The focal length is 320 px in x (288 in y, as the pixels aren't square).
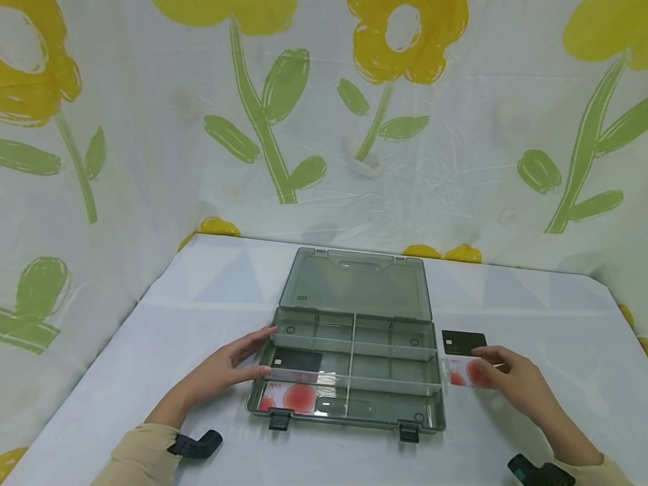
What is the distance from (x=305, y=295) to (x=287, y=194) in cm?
25.1

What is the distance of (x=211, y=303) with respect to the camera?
0.661m

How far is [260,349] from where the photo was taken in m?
0.561

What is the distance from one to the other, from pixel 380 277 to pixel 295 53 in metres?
0.499

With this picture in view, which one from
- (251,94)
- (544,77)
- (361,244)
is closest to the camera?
(544,77)

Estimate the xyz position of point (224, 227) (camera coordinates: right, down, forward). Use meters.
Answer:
(-0.245, -0.043, 0.813)

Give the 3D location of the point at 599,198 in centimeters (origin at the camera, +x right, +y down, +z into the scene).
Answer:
(54.9, -9.8, 58.7)

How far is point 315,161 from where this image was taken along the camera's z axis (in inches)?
25.63

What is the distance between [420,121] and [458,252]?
36.6cm

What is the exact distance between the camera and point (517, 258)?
0.724 metres

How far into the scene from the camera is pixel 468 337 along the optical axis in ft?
1.966

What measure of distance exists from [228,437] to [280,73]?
0.647 m

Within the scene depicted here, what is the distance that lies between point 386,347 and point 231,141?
541 mm

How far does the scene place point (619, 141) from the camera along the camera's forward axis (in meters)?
0.504

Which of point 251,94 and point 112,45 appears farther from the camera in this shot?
point 251,94

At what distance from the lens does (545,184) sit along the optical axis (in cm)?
58.7

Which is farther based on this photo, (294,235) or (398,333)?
(294,235)

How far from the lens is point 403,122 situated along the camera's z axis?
0.563 meters

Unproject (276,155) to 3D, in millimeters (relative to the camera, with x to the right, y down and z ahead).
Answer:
(-95, -196, 648)

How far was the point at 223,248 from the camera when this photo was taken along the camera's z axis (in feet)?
2.575

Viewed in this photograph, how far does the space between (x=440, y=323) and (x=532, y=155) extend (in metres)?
0.398

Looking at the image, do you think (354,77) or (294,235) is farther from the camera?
(294,235)

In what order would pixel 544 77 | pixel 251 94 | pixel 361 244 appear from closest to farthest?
pixel 544 77
pixel 251 94
pixel 361 244
